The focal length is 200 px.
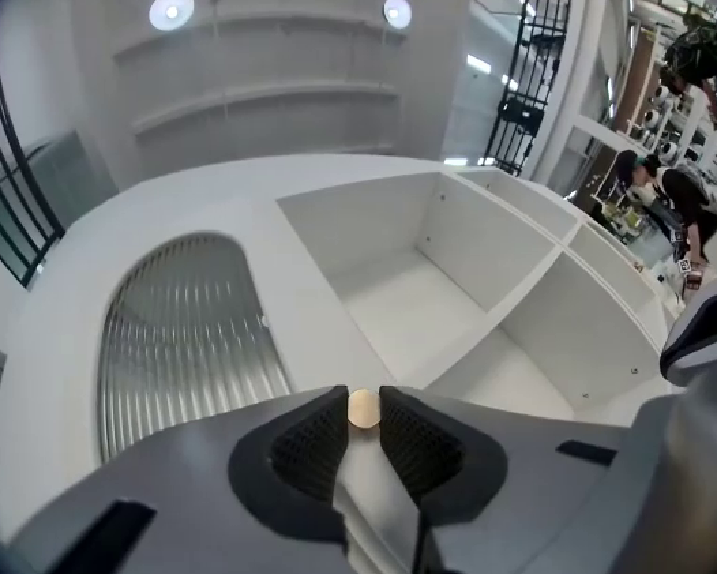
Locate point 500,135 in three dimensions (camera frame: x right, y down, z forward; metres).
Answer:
(2.701, -2.888, 2.905)

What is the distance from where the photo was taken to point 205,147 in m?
2.686

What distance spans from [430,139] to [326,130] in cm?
241.6

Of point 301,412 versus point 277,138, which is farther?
point 277,138

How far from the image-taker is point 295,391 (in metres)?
0.122

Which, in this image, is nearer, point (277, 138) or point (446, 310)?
point (446, 310)

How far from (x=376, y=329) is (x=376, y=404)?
31.9 centimetres

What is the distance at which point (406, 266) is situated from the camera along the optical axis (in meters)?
0.553

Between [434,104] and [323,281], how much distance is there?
5.443 m

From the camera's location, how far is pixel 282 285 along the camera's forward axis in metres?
0.168

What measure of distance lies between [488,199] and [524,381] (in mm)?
397

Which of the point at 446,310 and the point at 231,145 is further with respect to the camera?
the point at 231,145

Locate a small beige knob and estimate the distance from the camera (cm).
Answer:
(363, 409), 10.8 cm

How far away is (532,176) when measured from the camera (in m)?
2.642

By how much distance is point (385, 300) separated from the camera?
1.562 feet

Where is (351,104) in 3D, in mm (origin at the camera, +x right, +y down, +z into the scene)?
(-165, -3761, 3406)

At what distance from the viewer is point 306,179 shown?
0.945 metres

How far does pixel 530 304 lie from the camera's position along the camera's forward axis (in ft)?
1.166
